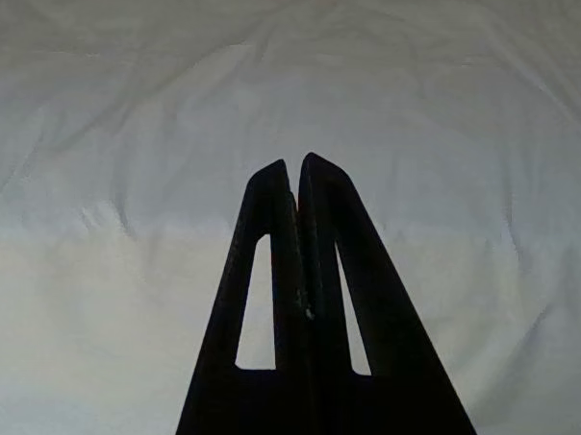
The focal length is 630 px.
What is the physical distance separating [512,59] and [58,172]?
0.327 metres

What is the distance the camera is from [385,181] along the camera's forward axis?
0.387 metres

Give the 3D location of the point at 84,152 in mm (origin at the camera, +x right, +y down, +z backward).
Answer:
(-133, -42, -390)

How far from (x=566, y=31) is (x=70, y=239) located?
0.398 m

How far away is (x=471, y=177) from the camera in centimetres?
39.0

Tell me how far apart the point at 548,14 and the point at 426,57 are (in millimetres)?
130

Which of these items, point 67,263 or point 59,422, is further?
point 59,422

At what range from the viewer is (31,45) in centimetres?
45.8

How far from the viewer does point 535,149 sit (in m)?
0.402

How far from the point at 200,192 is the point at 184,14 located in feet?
0.615

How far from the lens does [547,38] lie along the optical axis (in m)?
0.481

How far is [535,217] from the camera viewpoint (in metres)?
0.382

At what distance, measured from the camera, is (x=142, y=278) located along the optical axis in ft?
1.283

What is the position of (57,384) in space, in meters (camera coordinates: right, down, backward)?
(-0.175, 0.126, -0.455)

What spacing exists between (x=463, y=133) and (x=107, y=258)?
0.785ft

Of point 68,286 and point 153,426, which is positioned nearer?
point 68,286

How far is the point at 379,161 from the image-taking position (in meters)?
0.392

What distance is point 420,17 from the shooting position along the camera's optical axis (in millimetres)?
497

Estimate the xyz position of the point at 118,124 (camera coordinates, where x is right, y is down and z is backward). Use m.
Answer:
(-0.113, -0.061, -0.402)

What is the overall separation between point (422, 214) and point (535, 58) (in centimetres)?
16.9
